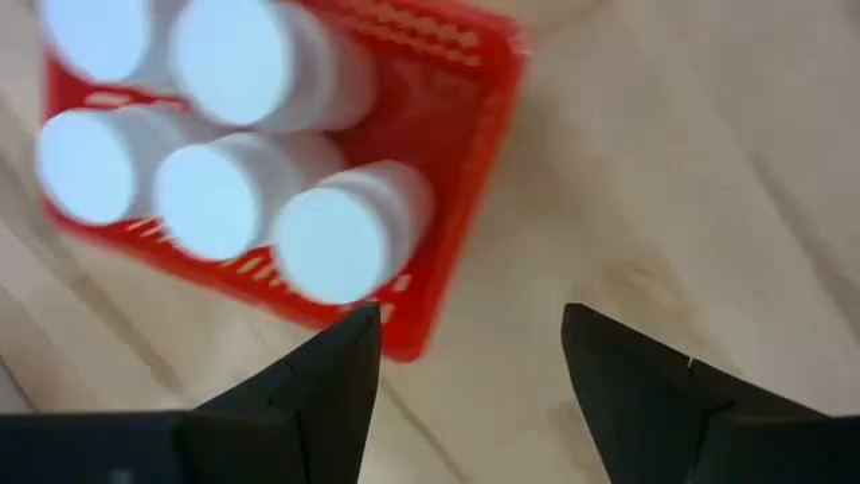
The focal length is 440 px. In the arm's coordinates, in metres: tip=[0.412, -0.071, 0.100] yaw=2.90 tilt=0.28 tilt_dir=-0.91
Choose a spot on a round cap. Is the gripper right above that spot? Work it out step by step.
Round cap: at (332, 234)
Where the gripper would land: (502, 252)
Error right in the image ≈ -0.044 m
Error up in the image ≈ 0.019 m
Image right, in the arm's axes = (cos(yaw), sin(yaw)) = (cos(2.90), sin(2.90)) = (-0.971, 0.239)
Image up, in the arm's axes = (-sin(yaw), cos(yaw)) = (-0.239, -0.971)
Move = error right × image right + error up × image up = -0.044 × (-0.971, 0.239) + 0.019 × (-0.239, -0.971) = (0.038, -0.029) m
New position = tip + move = (0.412, -0.071) + (0.038, -0.029) = (0.450, -0.100) m
Distance to move = √(0.038² + (-0.029)²) = 0.048 m
Lined up (within 0.02 m)? 0.048 ≥ 0.02, so no
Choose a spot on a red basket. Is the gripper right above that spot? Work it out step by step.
Red basket: at (449, 51)
Where the gripper would land: (502, 252)
Error right in the image ≈ -0.020 m
Error up in the image ≈ 0.082 m
Image right, in the arm's axes = (cos(yaw), sin(yaw)) = (cos(2.90), sin(2.90)) = (-0.971, 0.239)
Image up, in the arm's axes = (-sin(yaw), cos(yaw)) = (-0.239, -0.971)
Move = error right × image right + error up × image up = -0.020 × (-0.971, 0.239) + 0.082 × (-0.239, -0.971) = (0.000, -0.084) m
New position = tip + move = (0.412, -0.071) + (0.000, -0.084) = (0.412, -0.155) m
Distance to move = √(0.000² + (-0.084)²) = 0.084 m
Lined up (within 0.02 m)? 0.084 ≥ 0.02, so no
